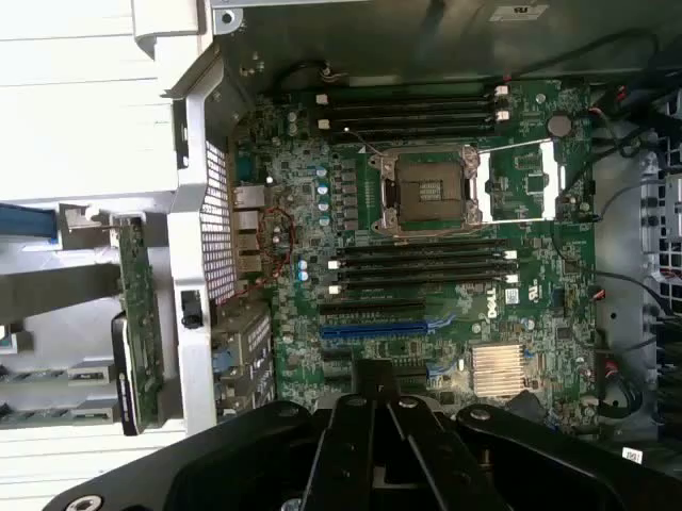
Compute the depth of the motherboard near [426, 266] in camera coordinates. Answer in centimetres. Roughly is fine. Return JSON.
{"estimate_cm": 36}
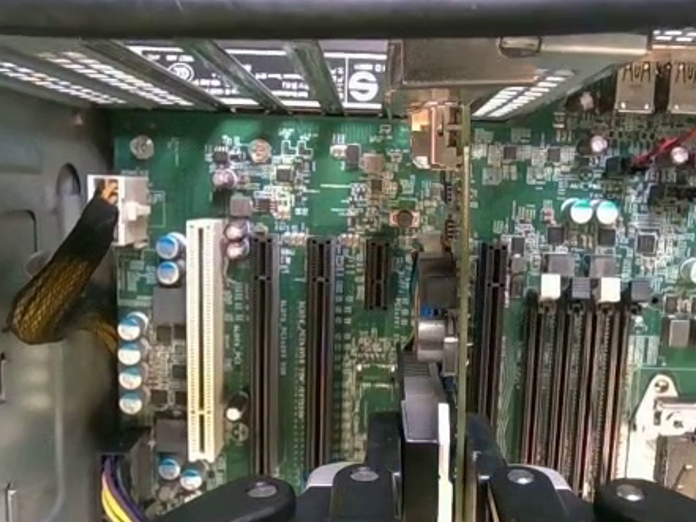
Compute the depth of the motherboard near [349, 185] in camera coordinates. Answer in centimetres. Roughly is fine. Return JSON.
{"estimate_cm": 23}
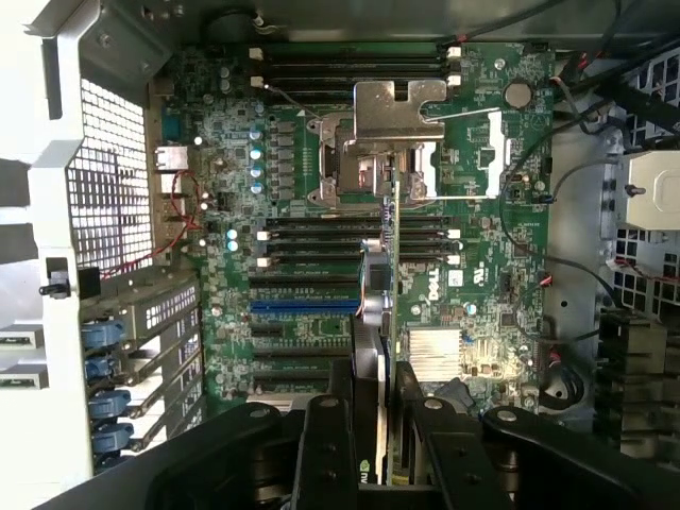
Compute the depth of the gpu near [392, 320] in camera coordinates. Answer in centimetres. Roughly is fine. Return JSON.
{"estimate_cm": 15}
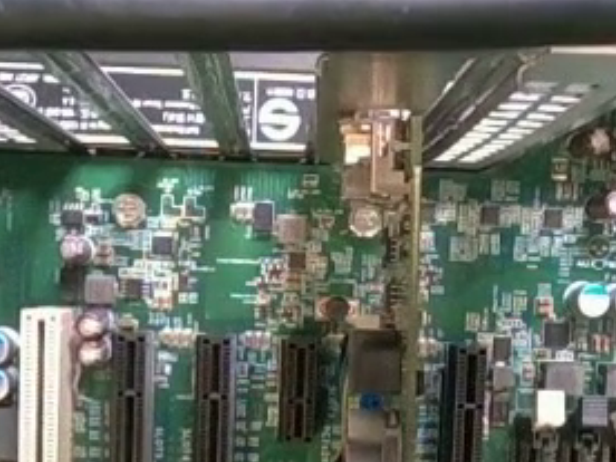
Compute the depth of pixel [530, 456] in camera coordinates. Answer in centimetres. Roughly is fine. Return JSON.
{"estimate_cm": 22}
